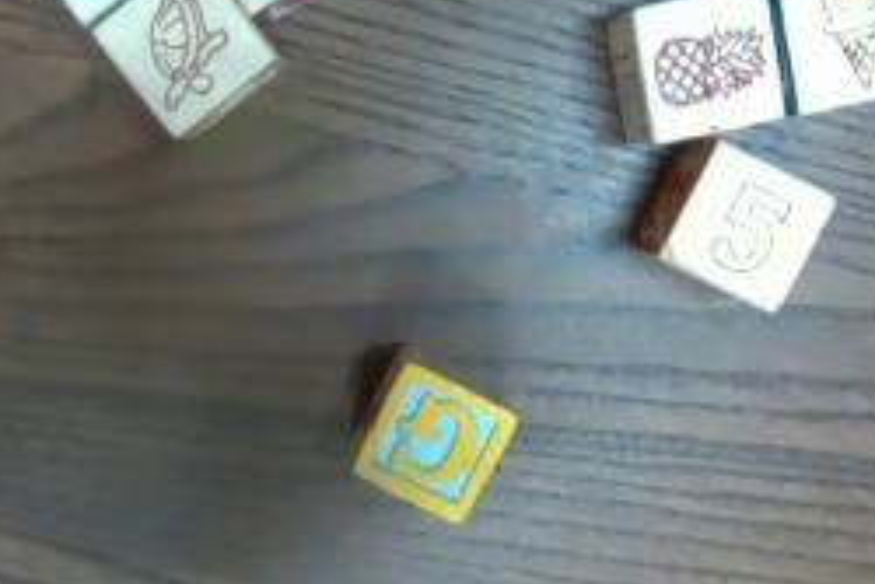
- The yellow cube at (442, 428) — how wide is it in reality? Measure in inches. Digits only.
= 1.2
